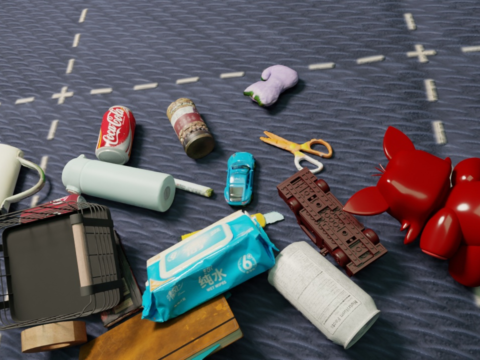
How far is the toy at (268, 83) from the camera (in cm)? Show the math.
Edge pixels: (289, 67), (255, 101)
Actual span ≈ 9.0 cm
Span in the image = √((289 − 255)² + (101 − 67)²) = 48 px
Focal length ≈ 460 px
Depth = focal length × actual span / span in the image = 460 × 9.0 / 48 = 86.2 cm
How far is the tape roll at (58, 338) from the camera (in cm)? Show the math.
Edge pixels: (21, 341), (86, 331)
Actual span ≈ 9.8 cm
Span in the image = √((86 − 21)² + (341 − 331)²) = 66 px
Depth = focal length × actual span / span in the image = 460 × 9.8 / 66 = 68.3 cm
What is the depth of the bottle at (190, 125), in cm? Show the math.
Edge pixels: (176, 99), (205, 156)
Actual span ≈ 11.5 cm
Span in the image = √((205 − 176)² + (156 − 99)²) = 64 px
Depth = focal length × actual span / span in the image = 460 × 11.5 / 64 = 82.7 cm
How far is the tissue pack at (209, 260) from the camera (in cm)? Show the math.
Edge pixels: (142, 318), (277, 248)
Actual span ≈ 22.1 cm
Span in the image = √((277 − 142)² + (318 − 248)²) = 152 px
Depth = focal length × actual span / span in the image = 460 × 22.1 / 152 = 66.9 cm
